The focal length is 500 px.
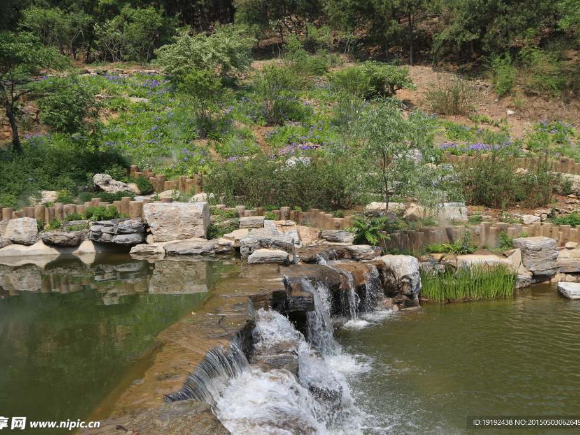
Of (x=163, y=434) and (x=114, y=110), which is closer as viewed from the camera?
(x=163, y=434)

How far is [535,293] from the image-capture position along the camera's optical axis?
27.2 ft

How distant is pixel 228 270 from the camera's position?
25.8 ft

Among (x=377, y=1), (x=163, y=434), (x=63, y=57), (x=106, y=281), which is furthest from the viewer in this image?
(x=377, y=1)

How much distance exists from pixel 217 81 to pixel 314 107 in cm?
423

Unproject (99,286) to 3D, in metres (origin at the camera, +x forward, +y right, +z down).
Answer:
(7.24, -2.78, 1.00)

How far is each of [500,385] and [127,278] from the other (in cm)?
540

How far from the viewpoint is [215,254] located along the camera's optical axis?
9.08 meters

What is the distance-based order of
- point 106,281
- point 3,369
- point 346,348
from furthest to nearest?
point 106,281 > point 346,348 > point 3,369

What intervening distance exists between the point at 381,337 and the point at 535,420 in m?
2.21

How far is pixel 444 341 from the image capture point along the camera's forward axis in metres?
6.24

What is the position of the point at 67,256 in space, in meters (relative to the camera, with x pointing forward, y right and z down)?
(9.41, -4.20, 0.73)

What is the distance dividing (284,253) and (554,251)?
15.9 ft

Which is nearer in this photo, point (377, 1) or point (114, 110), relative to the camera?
point (114, 110)

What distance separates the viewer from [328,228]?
9466 mm

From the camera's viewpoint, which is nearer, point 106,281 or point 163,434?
point 163,434

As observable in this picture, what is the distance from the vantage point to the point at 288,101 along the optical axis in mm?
16781

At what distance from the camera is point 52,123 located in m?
12.3

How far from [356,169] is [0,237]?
6.81 meters

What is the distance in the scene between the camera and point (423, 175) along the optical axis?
8453 mm

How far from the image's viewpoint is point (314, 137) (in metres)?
14.5

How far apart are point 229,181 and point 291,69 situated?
10363 millimetres

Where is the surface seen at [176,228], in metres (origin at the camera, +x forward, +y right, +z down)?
(9.38, -2.14, 0.20)
